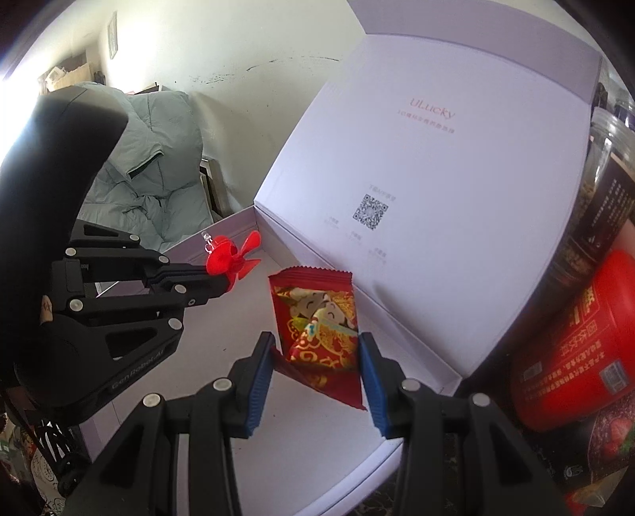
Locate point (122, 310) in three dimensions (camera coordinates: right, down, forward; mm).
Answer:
(-84, 15, 82)

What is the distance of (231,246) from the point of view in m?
0.158

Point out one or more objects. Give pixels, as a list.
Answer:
- dark-labelled clear jar (603, 199)

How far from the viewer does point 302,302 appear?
0.121 metres

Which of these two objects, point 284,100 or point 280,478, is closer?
point 280,478

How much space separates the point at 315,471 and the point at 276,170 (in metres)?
0.244

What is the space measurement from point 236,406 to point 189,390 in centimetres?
12.5

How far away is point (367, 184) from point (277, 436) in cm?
18.5

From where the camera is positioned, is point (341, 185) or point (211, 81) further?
point (211, 81)

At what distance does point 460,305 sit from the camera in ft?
0.389

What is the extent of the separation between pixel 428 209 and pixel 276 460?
7.51 inches

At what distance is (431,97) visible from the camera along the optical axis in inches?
4.90

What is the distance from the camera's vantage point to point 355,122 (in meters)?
0.160

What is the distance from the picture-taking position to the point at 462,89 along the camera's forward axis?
110mm

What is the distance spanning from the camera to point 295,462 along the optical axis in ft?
0.425

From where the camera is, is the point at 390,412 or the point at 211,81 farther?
the point at 211,81

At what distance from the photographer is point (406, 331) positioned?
138mm

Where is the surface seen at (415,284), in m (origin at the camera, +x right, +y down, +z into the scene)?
(0.059, 0.006, 0.135)
